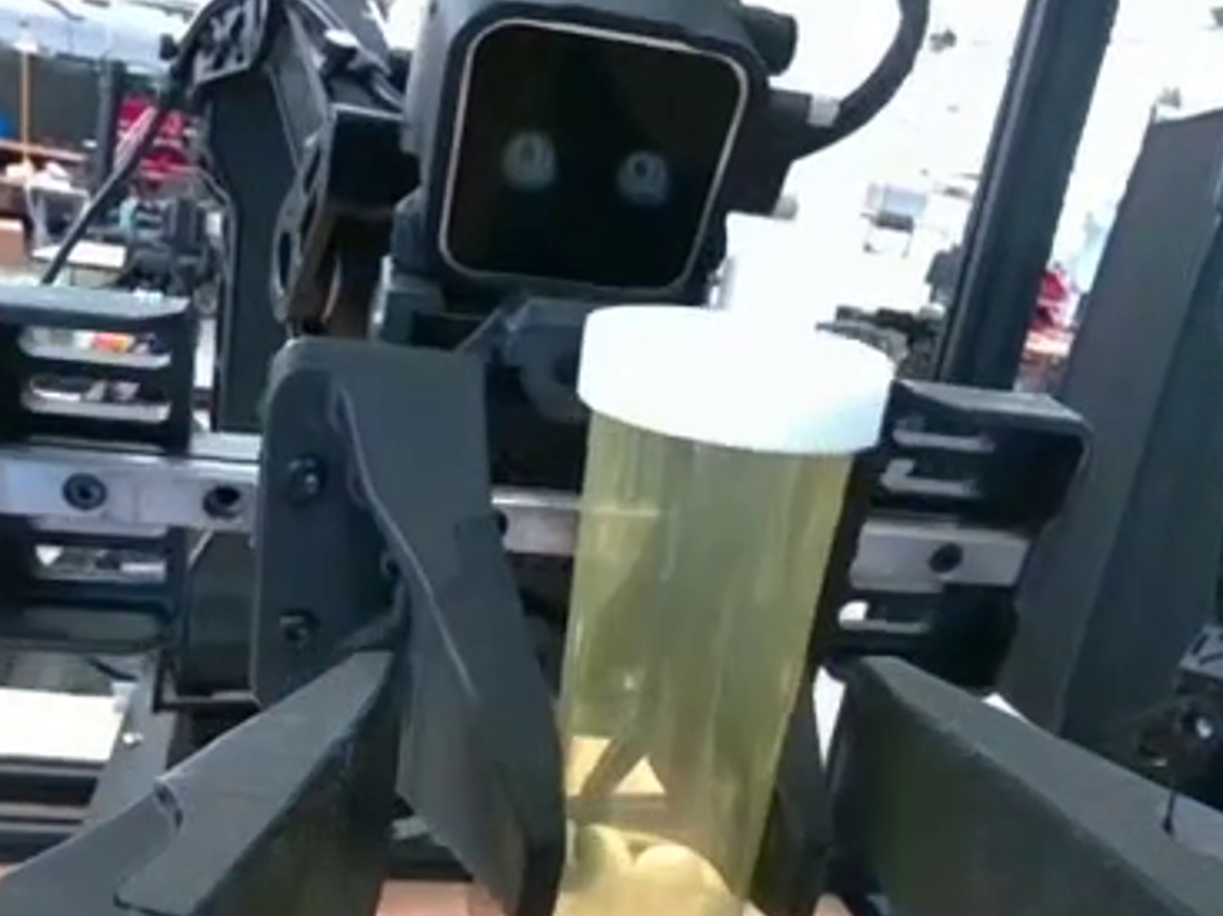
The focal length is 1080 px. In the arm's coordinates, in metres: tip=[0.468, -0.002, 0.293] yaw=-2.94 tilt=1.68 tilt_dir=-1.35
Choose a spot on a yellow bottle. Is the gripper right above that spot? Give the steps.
Yellow bottle: at (734, 401)
Where the gripper would land: (627, 811)
Gap right in the picture ≈ 0.001 m
Gap up in the picture ≈ -0.011 m, ignoring height (the point only appears above the landing spot because of the viewpoint)
Picture right, in the arm's axes = (cos(yaw), sin(yaw)) = (cos(-2.94), sin(-2.94)) = (-0.980, -0.200)
Picture up, in the arm's axes = (-sin(yaw), cos(yaw)) = (0.200, -0.980)
Move = gap right × picture right + gap up × picture up = 0.001 × (-0.980, -0.200) + (-0.011) × (0.200, -0.980) = (-0.003, 0.011) m
Target = tip + move = (0.468, -0.002) + (-0.003, 0.011) = (0.465, 0.009) m
Distance to move = √((-0.003)² + 0.011²) = 0.011 m
Lined up (within 0.02 m)? 0.011 < 0.02, so yes
